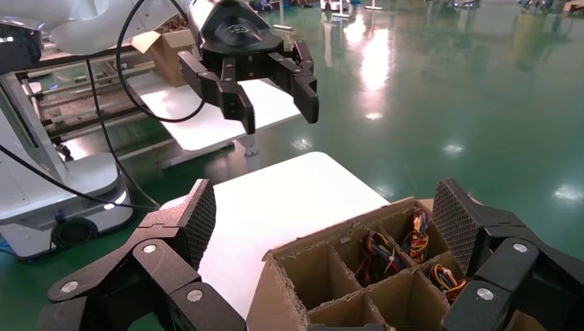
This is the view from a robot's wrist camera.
Estimate the true distance between the box at [275, 310] and point [582, 87]. A rough figure will do.
Answer:
Roughly 388 centimetres
Is point [383, 240] nearer to the camera than point [480, 97], or the other way round?
Answer:
Point [383, 240]
When you look at this photo, can you tell me which of the two, point [43, 104] or point [400, 48], is positioned farther away from the camera that took it?
Answer:
Point [400, 48]
